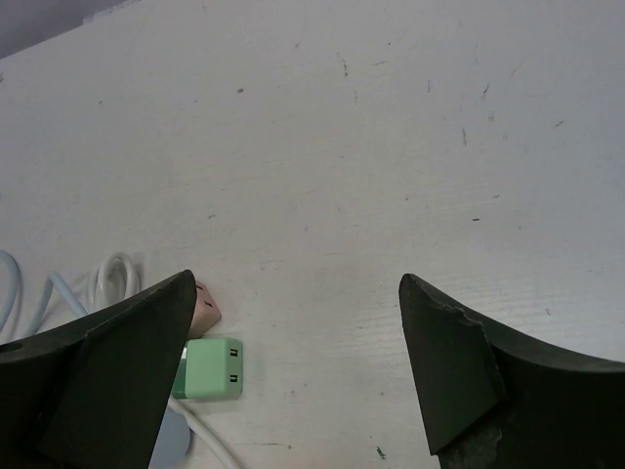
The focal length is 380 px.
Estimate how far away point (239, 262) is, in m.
0.322
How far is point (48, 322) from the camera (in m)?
0.375
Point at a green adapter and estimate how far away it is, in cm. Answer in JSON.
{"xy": [209, 373], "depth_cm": 26.5}
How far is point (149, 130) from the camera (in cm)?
42.3
